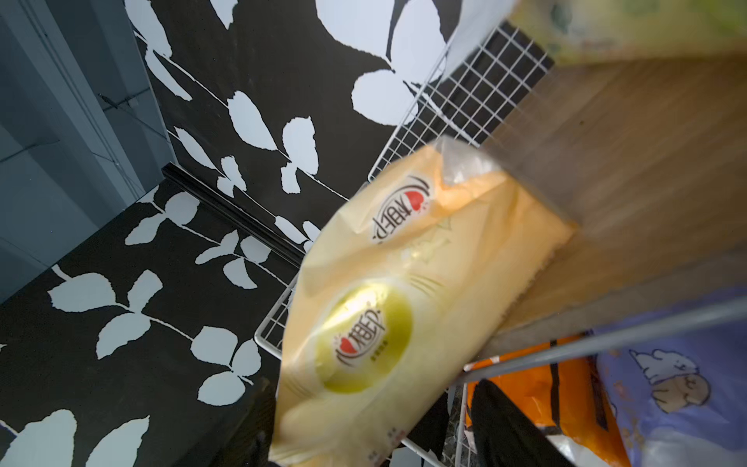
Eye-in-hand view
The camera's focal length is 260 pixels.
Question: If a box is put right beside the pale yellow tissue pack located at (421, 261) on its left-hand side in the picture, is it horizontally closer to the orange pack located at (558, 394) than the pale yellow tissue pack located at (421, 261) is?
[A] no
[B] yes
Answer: A

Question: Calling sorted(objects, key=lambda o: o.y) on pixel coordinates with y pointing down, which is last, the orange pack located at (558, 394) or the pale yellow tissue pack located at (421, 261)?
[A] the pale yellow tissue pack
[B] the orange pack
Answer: B

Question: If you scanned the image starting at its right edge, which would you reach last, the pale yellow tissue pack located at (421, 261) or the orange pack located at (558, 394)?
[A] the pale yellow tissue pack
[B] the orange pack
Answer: A

